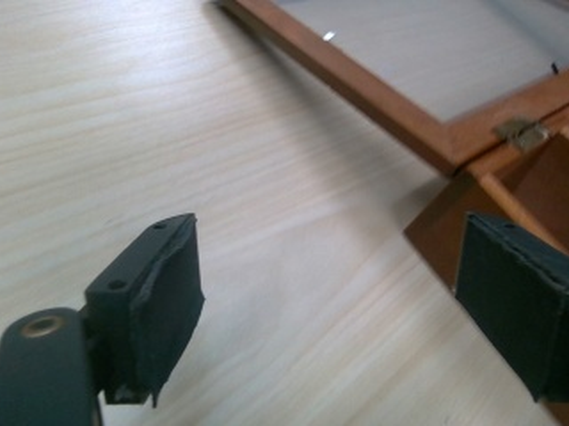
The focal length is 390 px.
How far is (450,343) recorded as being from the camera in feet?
0.515

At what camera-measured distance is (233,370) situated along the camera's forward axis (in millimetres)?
136

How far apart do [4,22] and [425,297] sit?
0.806 feet

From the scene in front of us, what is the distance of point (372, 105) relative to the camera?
0.165 metres

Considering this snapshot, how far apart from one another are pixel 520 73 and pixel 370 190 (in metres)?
0.184

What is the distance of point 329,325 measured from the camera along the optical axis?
151mm

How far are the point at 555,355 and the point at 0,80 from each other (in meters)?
0.227

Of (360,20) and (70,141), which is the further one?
(360,20)

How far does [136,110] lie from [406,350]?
0.162 m

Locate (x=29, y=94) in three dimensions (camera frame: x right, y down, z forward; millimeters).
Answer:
(-117, -54, 178)

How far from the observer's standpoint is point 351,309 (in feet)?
0.514

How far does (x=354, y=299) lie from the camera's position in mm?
159

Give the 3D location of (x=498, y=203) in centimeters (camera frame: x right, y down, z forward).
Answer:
(7.2, -0.3, 12.7)

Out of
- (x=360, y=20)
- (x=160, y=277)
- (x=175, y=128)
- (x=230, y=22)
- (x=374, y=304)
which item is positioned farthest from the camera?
(x=360, y=20)

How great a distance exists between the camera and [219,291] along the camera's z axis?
0.489ft

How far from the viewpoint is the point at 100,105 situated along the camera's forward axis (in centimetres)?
18.3

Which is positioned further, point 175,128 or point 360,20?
point 360,20

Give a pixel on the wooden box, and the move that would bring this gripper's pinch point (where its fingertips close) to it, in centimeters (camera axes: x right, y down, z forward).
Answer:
(536, 190), offset (10.9, -1.8, 6.9)
